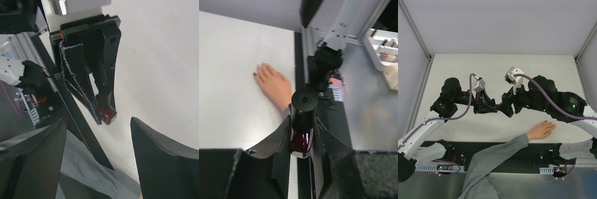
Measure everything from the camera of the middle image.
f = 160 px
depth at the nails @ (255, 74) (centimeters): 52.4
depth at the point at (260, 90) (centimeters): 50.1
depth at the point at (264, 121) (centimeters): 45.0
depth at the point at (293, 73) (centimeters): 57.5
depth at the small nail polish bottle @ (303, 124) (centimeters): 10.6
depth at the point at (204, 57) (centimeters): 51.8
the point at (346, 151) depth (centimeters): 7.2
